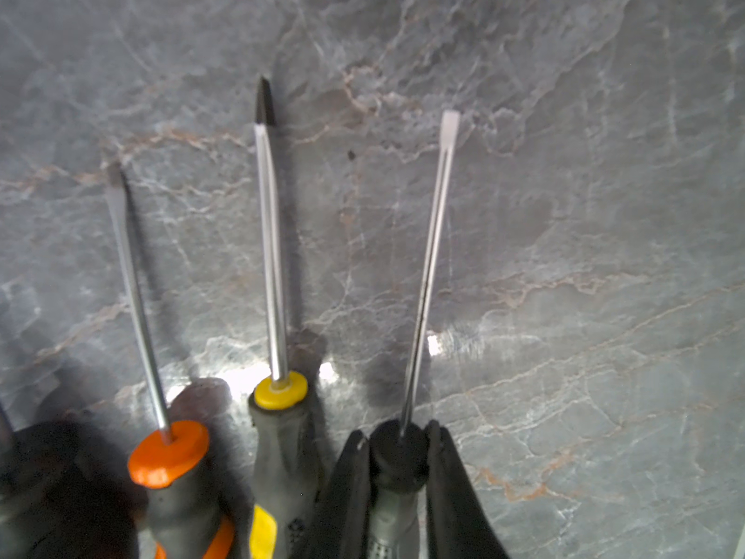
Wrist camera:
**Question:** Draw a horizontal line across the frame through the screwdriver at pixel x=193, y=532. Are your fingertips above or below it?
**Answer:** Above

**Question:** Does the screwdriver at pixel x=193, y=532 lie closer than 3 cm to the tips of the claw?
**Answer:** No

